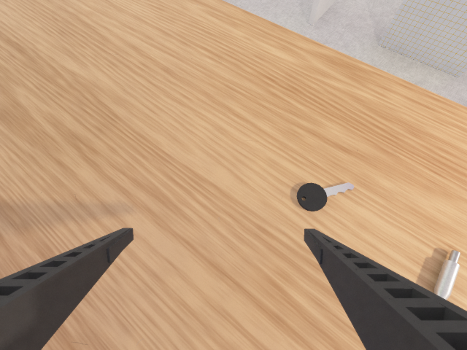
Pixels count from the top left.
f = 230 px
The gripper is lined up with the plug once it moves seventeen centimetres right and five centimetres down.
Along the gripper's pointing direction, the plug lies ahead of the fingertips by three centimetres.
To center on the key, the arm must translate right.
